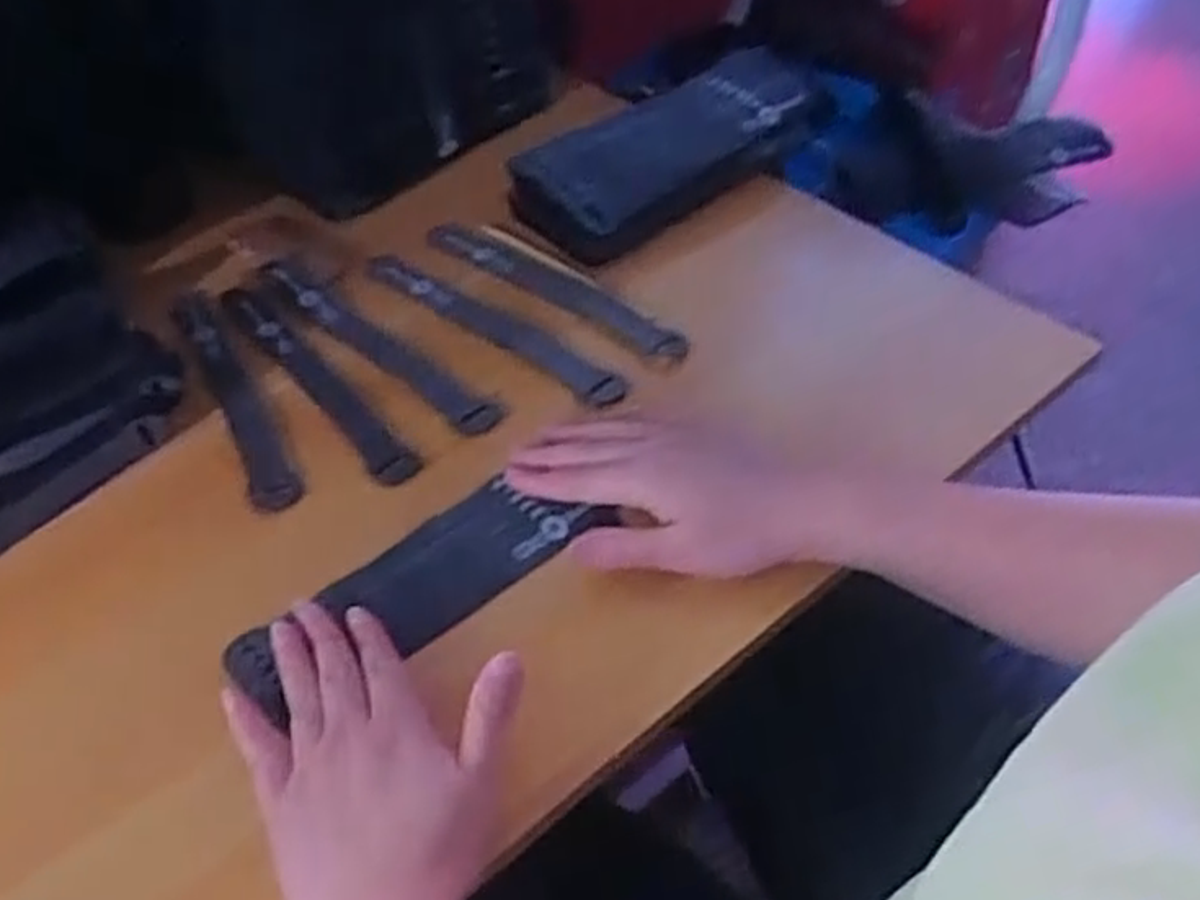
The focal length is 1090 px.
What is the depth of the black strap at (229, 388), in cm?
58.8
